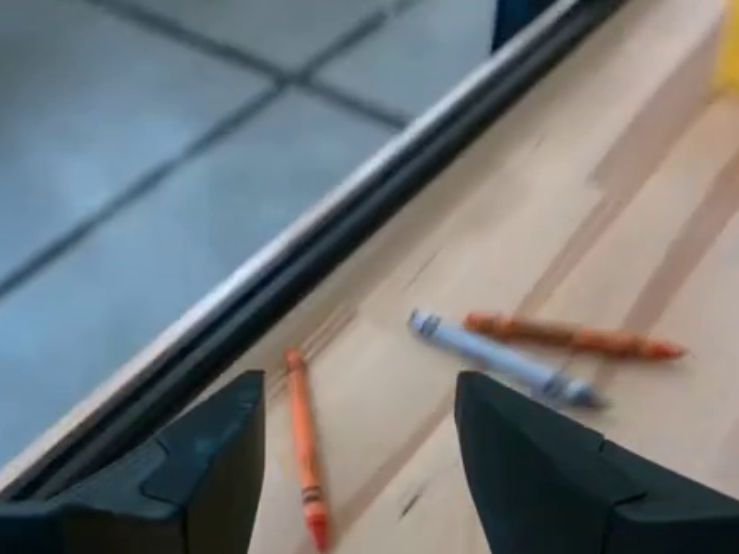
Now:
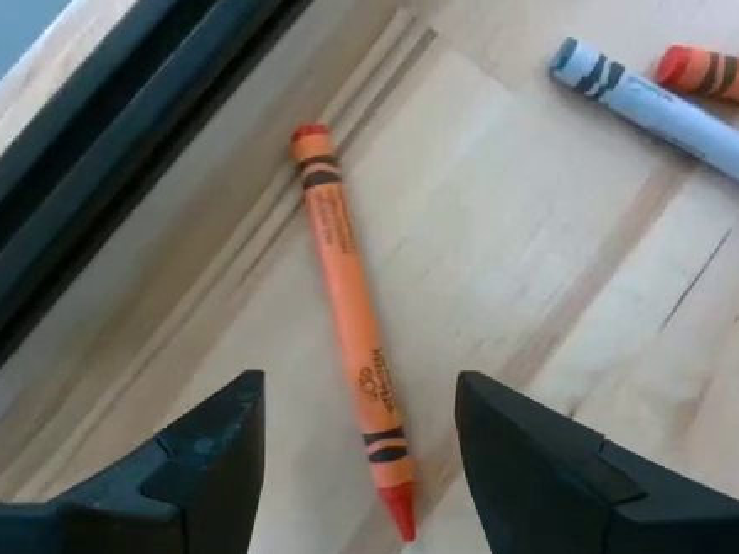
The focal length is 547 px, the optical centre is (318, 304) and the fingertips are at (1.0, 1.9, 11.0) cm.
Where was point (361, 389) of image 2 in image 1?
[303, 464]
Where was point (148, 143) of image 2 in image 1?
[221, 352]
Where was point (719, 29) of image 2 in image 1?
[501, 303]
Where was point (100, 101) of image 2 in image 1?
[203, 334]
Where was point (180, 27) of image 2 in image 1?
[244, 303]
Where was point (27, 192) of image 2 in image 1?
[166, 367]
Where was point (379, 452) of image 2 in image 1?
[309, 497]
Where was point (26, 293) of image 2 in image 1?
[154, 412]
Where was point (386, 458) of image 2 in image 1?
[312, 500]
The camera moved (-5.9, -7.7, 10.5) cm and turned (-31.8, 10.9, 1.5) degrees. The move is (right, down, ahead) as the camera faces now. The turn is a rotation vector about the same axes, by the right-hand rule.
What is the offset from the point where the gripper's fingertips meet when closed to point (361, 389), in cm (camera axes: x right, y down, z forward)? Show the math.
Match in image 1: (303, 464)
Lens distortion: small
Corrected for the turn = (303, 464) rotated by (31.8, -10.9, -1.5) degrees = (195, 153)
Shift in y = 153 - 389 = -236 px
Pixels from centre = 153 - 304 = -151 px
Depth = (focal length · move down - pixels from centre · move ahead) / shift = (547 · (-7.7) - (-151) · 10.5) / (-236) = (-4211.9 - (-1585.5)) / (-236) = -2626.4 / (-236) = 11.1 cm
Right of the camera = (x - centre x) · depth / focal length = (361 - 318) · 11.1 / 547 = 0.9 cm
Down from the camera = (y - centre y) · depth / focal length = (389 - 304) · 11.1 / 547 = 1.7 cm
Offset = (right, down, depth) - fingertips = (0.9, 1.7, 11.1) - (1.0, 1.9, 11.0) = (-0.1, -0.2, 0.1) cm
If I closed now, would that point be between the fingertips? yes
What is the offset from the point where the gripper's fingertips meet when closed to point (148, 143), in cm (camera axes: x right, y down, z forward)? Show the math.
Match in image 1: (221, 352)
Lens distortion: small
Corrected for the turn = (221, 352) rotated by (31.8, -10.9, -1.5) degrees = (84, 25)
Shift in y = 25 - 143 = -118 px
Pixels from centre = 25 - 304 = -279 px
Depth = (focal length · move down - pixels from centre · move ahead) / shift = (547 · (-7.7) - (-279) · 10.5) / (-118) = (-4211.9 - (-2929.5)) / (-118) = -1282.4 / (-118) = 10.9 cm
Right of the camera = (x - centre x) · depth / focal length = (148 - 318) · 10.9 / 547 = -3.4 cm
Down from the camera = (y - centre y) · depth / focal length = (143 - 304) · 10.9 / 547 = -3.2 cm
Offset = (right, down, depth) - fingertips = (-3.4, -3.2, 10.9) - (1.0, 1.9, 11.0) = (-4.4, -5.1, -0.1) cm
If I closed now, would that point be between the fingertips? no
